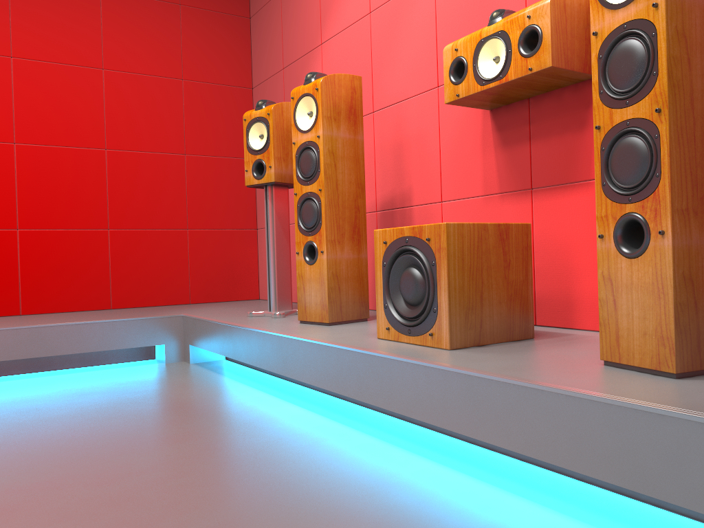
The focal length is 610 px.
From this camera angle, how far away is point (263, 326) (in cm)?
252

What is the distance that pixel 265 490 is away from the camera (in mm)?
1374

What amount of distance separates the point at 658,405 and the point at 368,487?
2.13 ft

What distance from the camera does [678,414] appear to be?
3.21 ft

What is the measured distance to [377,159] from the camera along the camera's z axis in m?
3.05

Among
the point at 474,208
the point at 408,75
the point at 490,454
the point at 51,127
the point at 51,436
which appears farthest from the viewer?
the point at 51,127

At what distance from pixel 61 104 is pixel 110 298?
3.96 ft

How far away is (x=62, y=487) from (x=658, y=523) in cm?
129

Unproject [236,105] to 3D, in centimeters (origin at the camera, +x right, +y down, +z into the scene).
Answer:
(-81, -111, 427)

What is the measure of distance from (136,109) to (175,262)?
1013 millimetres

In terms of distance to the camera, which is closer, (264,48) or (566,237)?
(566,237)

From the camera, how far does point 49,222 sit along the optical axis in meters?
3.63

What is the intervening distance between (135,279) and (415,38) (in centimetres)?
230

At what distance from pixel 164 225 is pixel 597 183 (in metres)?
3.14

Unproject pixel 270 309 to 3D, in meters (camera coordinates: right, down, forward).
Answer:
(-0.40, 0.22, 2.99)

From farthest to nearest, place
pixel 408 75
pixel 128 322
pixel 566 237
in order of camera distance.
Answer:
pixel 128 322 → pixel 408 75 → pixel 566 237

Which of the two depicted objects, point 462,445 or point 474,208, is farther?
point 474,208

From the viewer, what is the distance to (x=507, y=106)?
2312 millimetres

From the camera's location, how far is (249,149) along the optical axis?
2.97m

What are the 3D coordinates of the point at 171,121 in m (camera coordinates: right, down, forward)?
(-1.19, -0.94, 4.02)

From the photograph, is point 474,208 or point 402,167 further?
point 402,167

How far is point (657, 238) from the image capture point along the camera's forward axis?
1262mm

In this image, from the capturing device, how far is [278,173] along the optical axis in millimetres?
2901
